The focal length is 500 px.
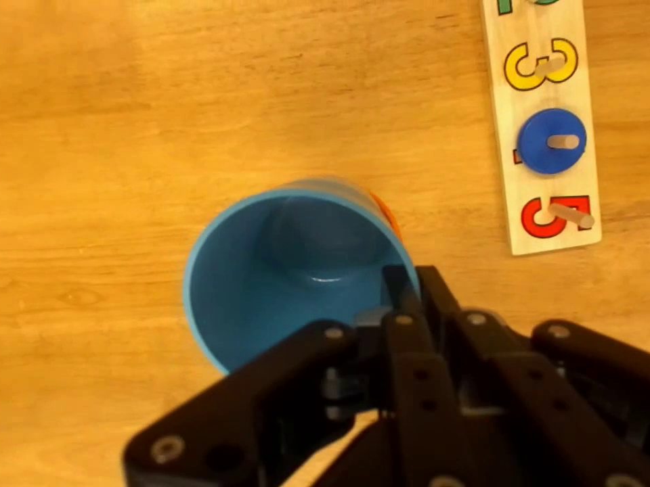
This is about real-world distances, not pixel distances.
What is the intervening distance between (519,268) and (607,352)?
224 mm

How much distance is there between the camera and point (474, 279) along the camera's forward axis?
1.089 feet

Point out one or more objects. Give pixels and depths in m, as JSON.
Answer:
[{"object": "blue disc", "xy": [535, 143], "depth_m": 0.297}, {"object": "pegboard", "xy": [533, 99], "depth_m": 0.298}]

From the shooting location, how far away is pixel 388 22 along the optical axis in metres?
0.31

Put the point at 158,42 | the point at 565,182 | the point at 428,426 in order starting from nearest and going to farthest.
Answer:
1. the point at 428,426
2. the point at 565,182
3. the point at 158,42

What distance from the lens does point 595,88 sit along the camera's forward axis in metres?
0.30

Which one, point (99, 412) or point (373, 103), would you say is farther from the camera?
point (99, 412)

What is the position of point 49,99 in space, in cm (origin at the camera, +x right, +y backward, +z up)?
(-19.1, -34.7, 10.0)

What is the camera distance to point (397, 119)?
1.047 ft

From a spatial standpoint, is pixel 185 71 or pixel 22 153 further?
pixel 22 153

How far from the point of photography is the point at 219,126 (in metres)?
0.34

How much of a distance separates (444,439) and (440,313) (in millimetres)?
63

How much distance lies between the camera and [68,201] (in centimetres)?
35.9

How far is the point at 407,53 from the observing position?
0.31 meters

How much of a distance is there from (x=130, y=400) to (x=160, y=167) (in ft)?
0.59

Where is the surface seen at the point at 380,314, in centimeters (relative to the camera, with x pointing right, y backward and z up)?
(1.6, -14.3, -2.1)

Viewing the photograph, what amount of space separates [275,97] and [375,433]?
27.3cm

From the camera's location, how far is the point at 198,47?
327 mm
